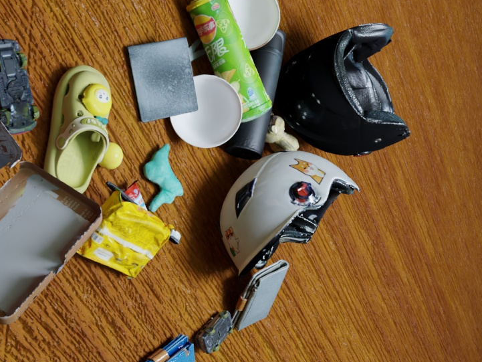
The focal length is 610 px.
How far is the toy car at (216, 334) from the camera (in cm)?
108.9
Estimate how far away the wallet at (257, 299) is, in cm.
113.8
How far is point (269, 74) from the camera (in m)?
1.103
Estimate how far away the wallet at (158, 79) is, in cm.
96.6
